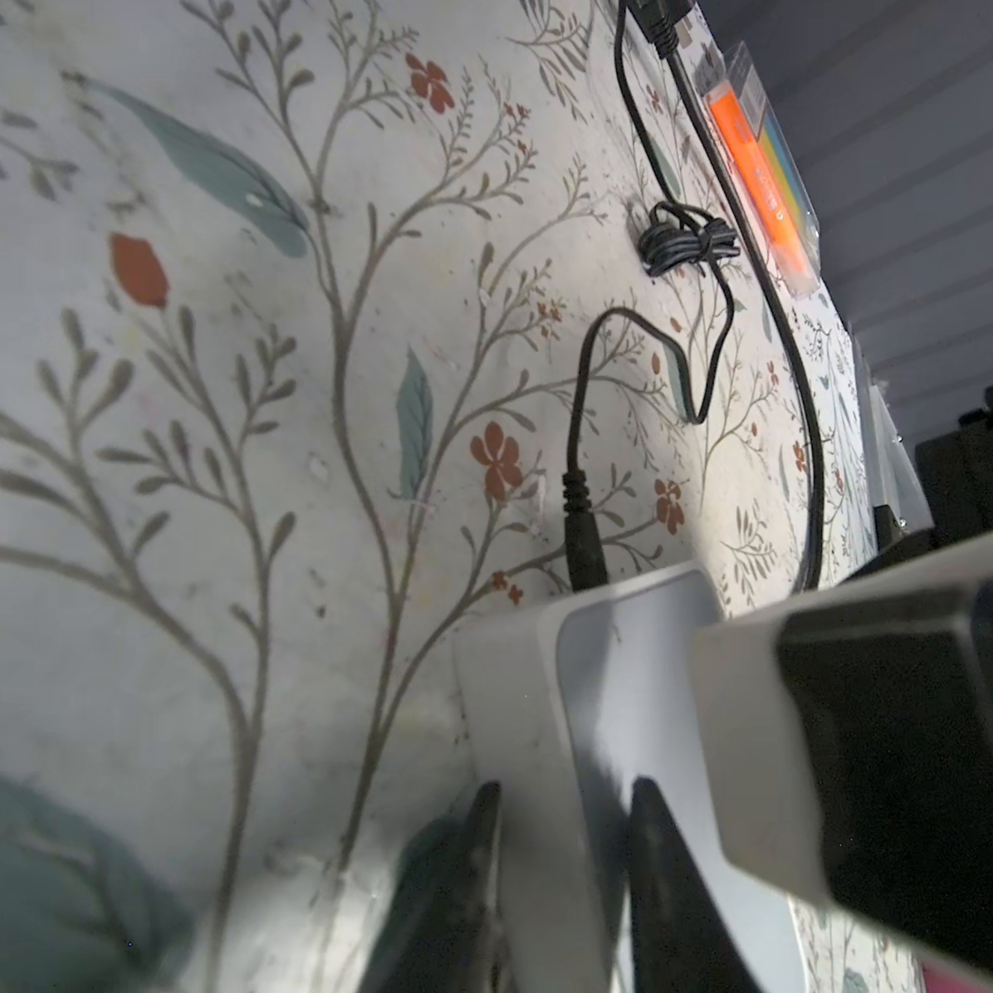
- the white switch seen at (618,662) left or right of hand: right
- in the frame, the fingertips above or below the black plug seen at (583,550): below
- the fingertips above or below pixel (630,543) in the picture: below
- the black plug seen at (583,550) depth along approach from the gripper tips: 5 cm
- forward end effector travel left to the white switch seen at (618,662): 2 cm
